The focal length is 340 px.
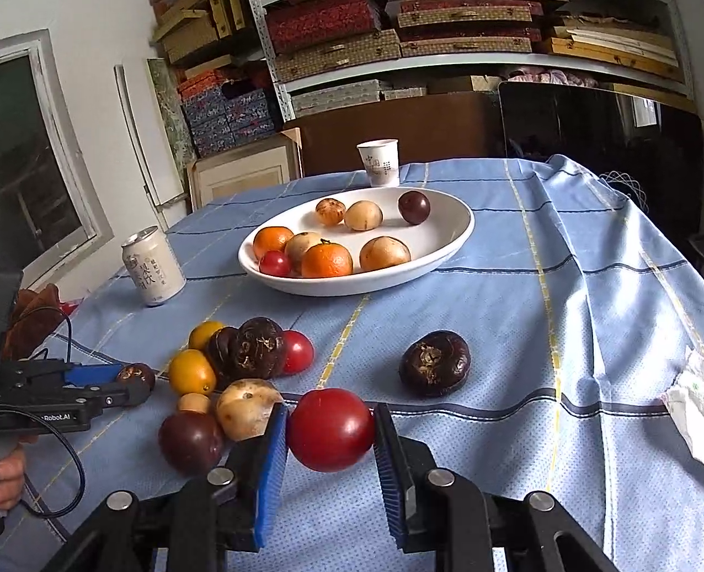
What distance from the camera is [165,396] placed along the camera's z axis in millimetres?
233

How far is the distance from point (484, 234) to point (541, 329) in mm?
176

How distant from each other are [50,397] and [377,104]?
1425 mm

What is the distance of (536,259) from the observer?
30.1 centimetres

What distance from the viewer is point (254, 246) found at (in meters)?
0.358

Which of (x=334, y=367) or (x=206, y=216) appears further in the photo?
(x=206, y=216)

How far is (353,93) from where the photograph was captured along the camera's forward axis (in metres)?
1.302

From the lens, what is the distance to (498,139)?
3.843 feet

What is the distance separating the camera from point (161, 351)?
0.952ft

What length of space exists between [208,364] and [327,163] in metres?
1.358

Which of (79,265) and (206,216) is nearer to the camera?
(206,216)

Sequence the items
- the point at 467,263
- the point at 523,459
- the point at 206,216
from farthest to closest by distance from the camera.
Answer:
1. the point at 206,216
2. the point at 467,263
3. the point at 523,459

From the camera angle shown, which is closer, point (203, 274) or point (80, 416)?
point (80, 416)

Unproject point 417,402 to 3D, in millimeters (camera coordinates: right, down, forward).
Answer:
(40, 68, 192)

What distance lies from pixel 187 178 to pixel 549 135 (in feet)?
5.642

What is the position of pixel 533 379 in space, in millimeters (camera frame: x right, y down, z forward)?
(107, 51, 174)

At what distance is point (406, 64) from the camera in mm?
1150

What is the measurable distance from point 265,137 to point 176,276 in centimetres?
132.1

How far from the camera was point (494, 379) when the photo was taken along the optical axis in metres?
0.193

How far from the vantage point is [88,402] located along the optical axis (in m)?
0.160

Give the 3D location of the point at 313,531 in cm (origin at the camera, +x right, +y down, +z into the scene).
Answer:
(-1.7, 11.3, 12.7)

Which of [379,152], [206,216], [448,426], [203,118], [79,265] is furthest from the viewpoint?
[203,118]

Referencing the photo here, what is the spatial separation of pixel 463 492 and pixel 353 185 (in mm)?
637
